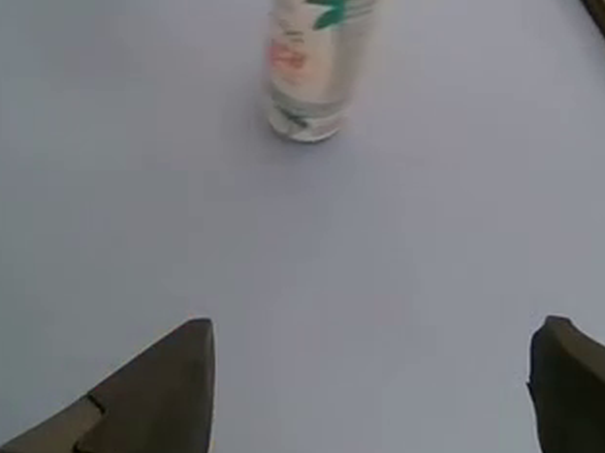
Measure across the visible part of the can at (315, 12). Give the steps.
True span: about 5.1 cm
Endpoints: (273, 5), (372, 22)
Span in the image = sqrt((372 - 273)^2 + (22 - 5)^2) = 100 px
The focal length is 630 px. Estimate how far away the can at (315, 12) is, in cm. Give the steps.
Depth = focal length * true span / span in the image = 630 * 5.1 / 100 = 32.1 cm
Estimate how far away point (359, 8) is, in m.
0.31
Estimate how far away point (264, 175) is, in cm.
42.1
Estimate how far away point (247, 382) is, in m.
0.35
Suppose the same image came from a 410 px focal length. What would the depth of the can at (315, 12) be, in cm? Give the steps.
Depth = focal length * true span / span in the image = 410 * 5.1 / 100 = 20.9 cm
